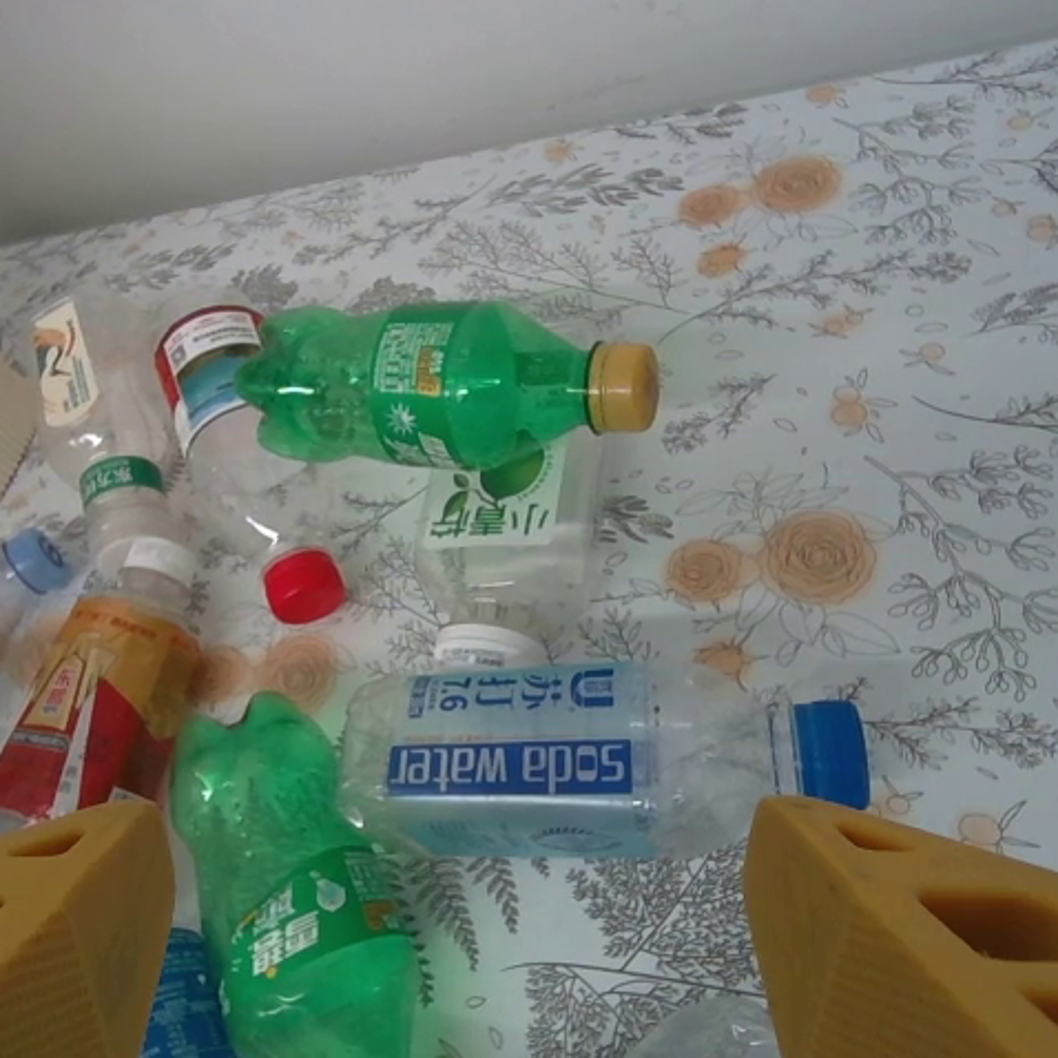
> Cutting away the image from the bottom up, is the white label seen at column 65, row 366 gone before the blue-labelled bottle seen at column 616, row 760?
no
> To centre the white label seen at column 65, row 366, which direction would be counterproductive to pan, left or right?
right
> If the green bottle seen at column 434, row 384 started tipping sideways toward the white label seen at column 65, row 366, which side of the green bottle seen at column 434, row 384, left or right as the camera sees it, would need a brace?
left
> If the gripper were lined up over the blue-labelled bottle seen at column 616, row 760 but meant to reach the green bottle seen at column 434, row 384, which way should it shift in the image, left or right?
left
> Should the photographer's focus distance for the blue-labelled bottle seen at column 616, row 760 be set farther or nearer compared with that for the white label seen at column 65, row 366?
nearer
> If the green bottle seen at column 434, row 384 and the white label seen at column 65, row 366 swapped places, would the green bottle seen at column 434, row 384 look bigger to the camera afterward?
no
